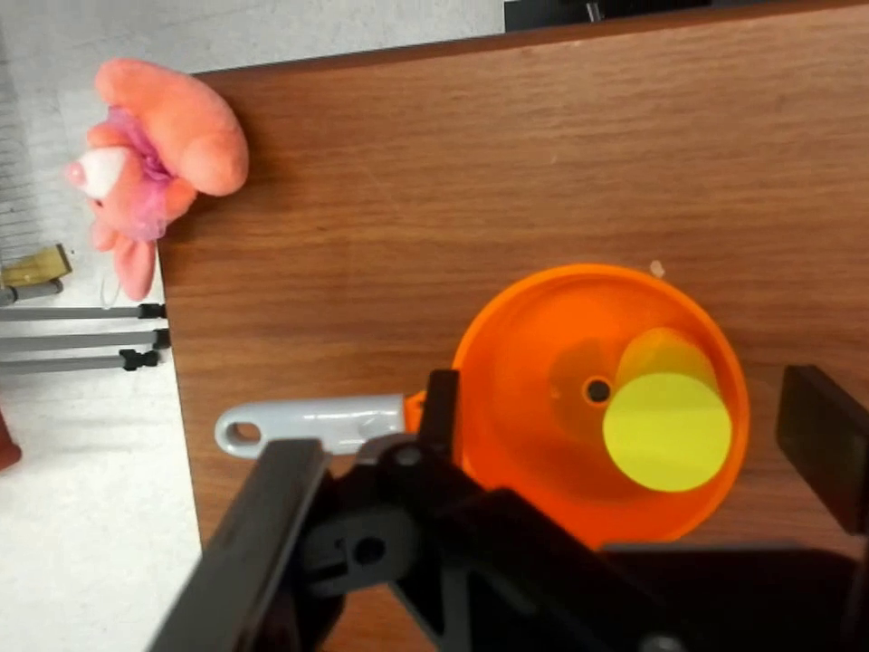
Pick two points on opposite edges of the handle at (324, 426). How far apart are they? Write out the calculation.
True span ≈ 6.8 cm
Endpoints: (214, 433), (405, 422)
Apparent span = √((405 - 214)² + (433 - 422)²) = 191 px
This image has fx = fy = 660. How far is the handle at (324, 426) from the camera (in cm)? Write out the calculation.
Distance from the camera = focal length · true span / apparent span = 660 · 6.8 / 191 = 23.5 cm
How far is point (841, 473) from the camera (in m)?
0.136
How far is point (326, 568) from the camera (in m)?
0.113
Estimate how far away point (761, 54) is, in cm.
20.2
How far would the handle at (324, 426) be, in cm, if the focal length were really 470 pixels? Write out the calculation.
Distance from the camera = focal length · true span / apparent span = 470 · 6.8 / 191 = 16.7 cm
